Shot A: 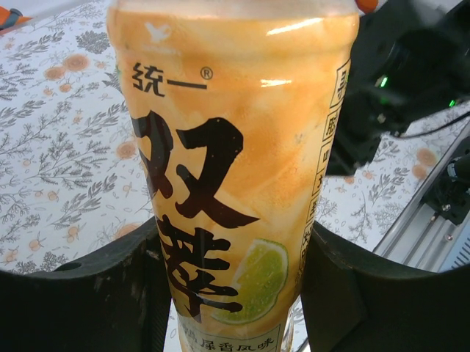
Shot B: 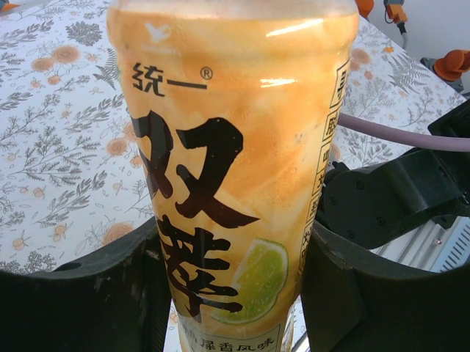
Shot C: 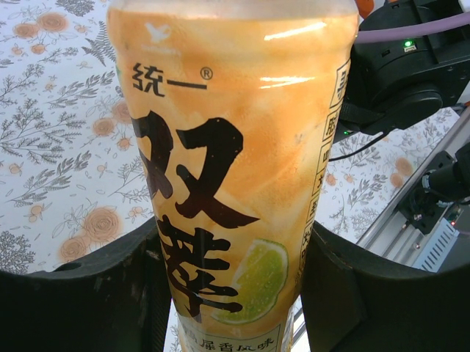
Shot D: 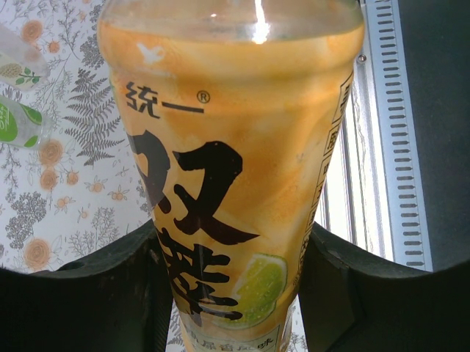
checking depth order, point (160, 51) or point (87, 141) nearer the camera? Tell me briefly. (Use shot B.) Point (160, 51), by the look of it.
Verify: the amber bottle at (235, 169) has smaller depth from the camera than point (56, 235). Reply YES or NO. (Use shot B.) YES
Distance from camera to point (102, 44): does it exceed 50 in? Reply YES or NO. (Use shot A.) NO
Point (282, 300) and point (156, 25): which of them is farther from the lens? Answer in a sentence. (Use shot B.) Point (282, 300) is deeper.
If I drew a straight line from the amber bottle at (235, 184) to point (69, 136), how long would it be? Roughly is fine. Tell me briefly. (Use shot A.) approx 18 in
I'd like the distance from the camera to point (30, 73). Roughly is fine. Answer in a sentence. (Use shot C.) It's 16 in away.
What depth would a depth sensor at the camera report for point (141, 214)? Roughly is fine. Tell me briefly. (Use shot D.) About 15 in from the camera.
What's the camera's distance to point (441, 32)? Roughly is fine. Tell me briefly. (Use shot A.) Estimated at 7 in.
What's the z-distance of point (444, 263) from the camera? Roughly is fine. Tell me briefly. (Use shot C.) Depth: 19 in.
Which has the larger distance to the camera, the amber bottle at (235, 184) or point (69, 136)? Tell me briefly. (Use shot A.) Looks like point (69, 136).
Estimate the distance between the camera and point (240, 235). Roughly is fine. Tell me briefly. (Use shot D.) Depth: 3 in.
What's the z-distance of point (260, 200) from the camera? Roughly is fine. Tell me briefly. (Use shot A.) 3 in.
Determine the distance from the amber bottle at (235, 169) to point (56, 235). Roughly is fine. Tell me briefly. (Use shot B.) 15 in
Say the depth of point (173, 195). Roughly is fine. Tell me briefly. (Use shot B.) Maybe 3 in.
